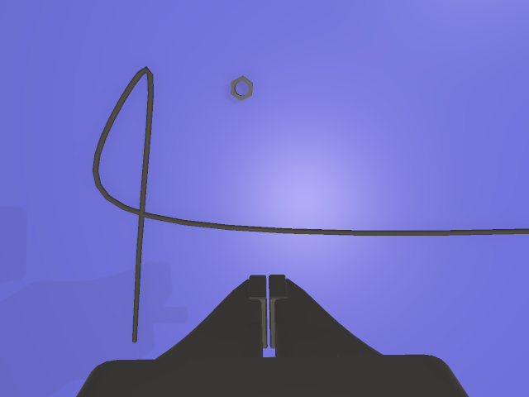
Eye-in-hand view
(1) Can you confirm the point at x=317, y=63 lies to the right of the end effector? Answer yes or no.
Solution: yes
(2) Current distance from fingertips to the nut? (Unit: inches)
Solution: approximately 5.3 inches
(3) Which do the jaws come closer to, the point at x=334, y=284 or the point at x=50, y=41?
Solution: the point at x=334, y=284
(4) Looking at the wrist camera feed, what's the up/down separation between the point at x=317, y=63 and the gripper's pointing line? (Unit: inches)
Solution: 3.7 inches up
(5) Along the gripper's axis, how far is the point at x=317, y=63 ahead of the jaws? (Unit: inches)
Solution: approximately 4.5 inches
